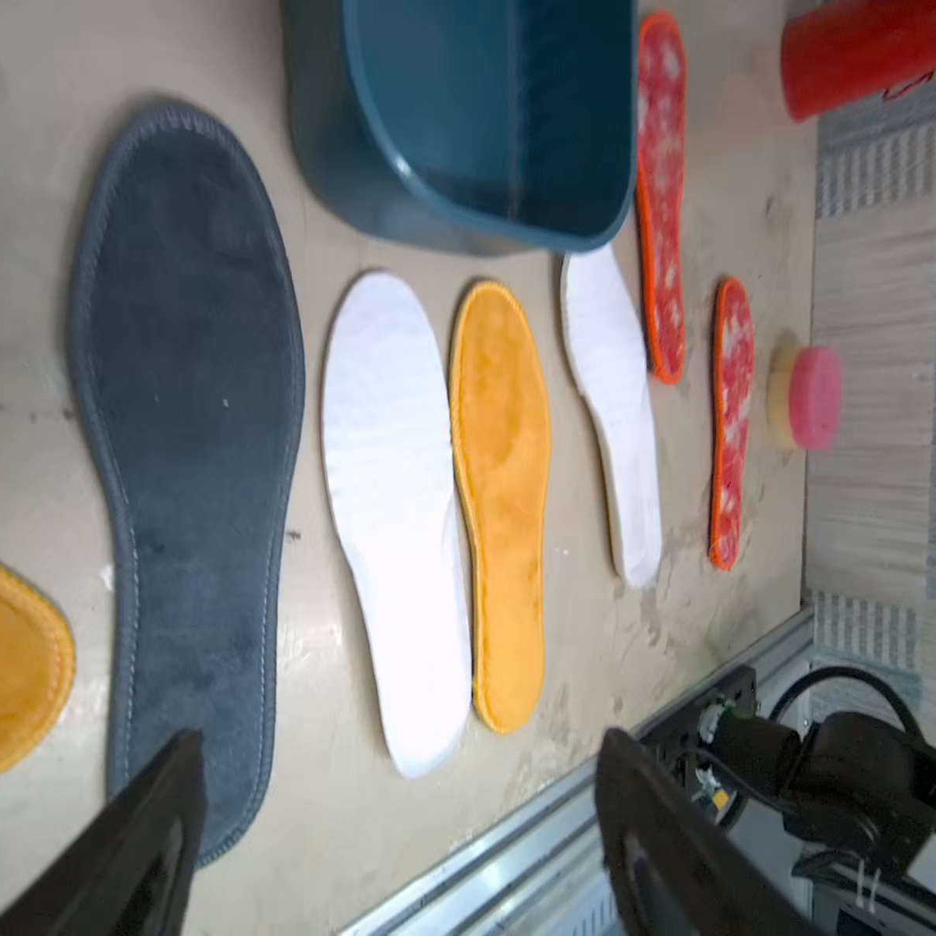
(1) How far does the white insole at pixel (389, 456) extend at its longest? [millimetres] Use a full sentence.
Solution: The actual length of the white insole at pixel (389, 456) is close to 233 millimetres.
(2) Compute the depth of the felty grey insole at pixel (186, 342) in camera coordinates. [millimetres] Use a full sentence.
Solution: As far as I can tell, the felty grey insole at pixel (186, 342) is 186 millimetres from the camera.
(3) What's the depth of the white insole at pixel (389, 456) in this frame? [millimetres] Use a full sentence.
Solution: The white insole at pixel (389, 456) is at a depth of 248 millimetres.
